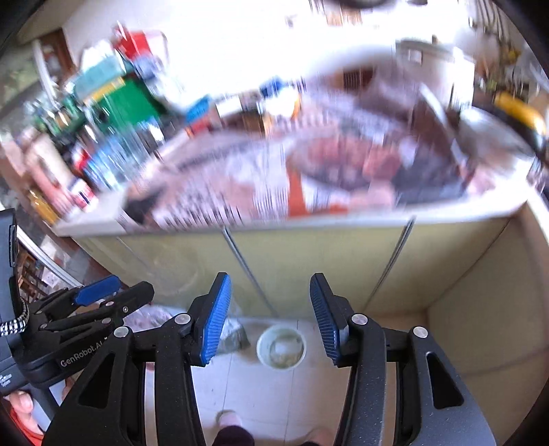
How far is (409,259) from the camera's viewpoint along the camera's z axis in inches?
14.91

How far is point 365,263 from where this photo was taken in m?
0.405

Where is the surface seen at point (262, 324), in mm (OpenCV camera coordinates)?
(-25, 445, 876)

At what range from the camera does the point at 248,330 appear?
869 mm

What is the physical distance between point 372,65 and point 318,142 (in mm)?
483

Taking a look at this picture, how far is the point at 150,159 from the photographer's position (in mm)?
424

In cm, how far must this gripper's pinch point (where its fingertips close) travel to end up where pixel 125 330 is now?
8.9

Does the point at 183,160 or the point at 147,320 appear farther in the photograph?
the point at 147,320

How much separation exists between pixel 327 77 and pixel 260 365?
44.66 inches

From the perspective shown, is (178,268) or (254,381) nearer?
(178,268)

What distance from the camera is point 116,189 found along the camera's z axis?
1.445 ft

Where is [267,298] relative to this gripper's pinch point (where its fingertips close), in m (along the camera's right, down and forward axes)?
(-0.002, 0.194, 0.511)

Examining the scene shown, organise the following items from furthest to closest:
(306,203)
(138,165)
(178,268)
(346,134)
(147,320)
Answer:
1. (147,320)
2. (178,268)
3. (138,165)
4. (346,134)
5. (306,203)

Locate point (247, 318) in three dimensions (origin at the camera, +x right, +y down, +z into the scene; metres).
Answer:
(-0.092, 0.427, 0.906)

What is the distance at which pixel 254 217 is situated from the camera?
0.945 ft

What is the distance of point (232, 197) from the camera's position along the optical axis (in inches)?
11.86

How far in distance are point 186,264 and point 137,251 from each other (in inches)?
5.85

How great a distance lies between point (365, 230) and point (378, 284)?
25.6 cm

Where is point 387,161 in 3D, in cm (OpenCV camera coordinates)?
(18.8, -10.1, 28.0)

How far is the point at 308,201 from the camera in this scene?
0.265 metres

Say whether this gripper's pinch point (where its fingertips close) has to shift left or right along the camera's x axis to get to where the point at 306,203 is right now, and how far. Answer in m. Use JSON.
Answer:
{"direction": "right", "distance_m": 0.049}

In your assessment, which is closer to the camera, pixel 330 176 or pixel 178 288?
pixel 330 176

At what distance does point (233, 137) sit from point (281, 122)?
11.5 centimetres

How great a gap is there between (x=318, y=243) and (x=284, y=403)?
743 mm

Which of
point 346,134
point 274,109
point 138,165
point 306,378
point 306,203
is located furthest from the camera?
point 306,378

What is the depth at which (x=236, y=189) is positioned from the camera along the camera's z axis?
31.1 cm

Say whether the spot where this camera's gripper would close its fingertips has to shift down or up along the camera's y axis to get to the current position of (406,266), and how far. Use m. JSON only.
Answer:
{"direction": "down", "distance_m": 0.056}
